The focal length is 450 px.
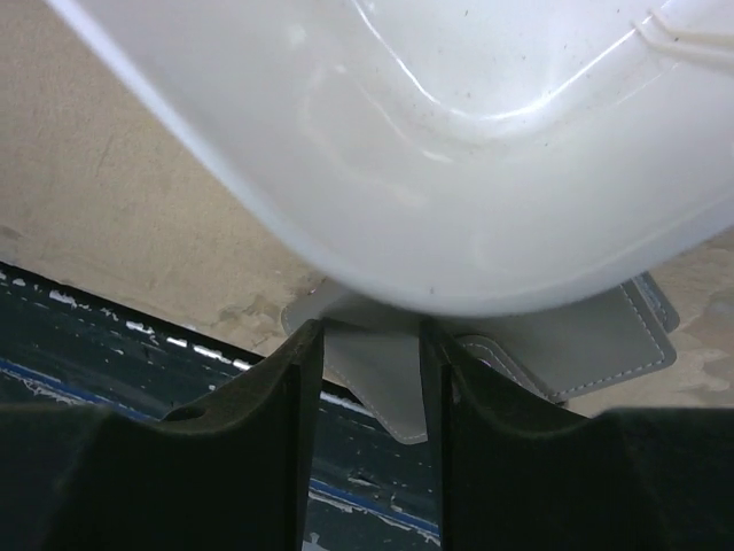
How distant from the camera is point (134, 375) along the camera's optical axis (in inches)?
8.42

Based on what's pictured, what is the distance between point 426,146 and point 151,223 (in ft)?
0.35

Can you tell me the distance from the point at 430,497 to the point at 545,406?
0.15 m

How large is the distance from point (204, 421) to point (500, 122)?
10.2 centimetres

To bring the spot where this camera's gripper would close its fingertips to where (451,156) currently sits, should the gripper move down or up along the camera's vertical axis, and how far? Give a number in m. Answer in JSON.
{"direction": "up", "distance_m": 0.051}

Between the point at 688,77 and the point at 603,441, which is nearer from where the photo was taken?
the point at 603,441

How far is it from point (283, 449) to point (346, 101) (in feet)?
0.31

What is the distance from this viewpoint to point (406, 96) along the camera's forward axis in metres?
0.12

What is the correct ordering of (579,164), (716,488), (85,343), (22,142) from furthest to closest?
1. (85,343)
2. (22,142)
3. (579,164)
4. (716,488)

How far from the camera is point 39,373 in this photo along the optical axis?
0.755 feet

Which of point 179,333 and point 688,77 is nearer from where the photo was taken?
point 688,77

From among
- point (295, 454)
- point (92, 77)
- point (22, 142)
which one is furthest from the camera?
point (22, 142)

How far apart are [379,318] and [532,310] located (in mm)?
50

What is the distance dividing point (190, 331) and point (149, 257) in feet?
0.12

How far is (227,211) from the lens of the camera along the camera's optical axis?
0.16 metres

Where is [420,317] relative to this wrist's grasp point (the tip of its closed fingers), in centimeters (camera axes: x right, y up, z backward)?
(1.7, 0.4, -0.3)

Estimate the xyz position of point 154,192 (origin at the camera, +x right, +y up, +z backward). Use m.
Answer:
(-0.079, 0.032, -0.161)

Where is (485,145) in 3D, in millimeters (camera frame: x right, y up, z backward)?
(30, 37, -123)

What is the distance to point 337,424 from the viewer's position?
0.646 ft

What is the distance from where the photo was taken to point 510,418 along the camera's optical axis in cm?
7.1

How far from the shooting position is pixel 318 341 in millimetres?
132

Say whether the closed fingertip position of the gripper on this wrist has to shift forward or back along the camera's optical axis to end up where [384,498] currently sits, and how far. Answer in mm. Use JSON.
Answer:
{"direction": "forward", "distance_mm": 64}

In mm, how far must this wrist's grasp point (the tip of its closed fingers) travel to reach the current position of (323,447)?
86

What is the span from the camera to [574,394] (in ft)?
0.52

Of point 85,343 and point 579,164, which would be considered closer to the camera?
point 579,164

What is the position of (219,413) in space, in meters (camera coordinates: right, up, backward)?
(-0.026, -0.022, -0.075)

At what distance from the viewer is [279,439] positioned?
0.08 meters
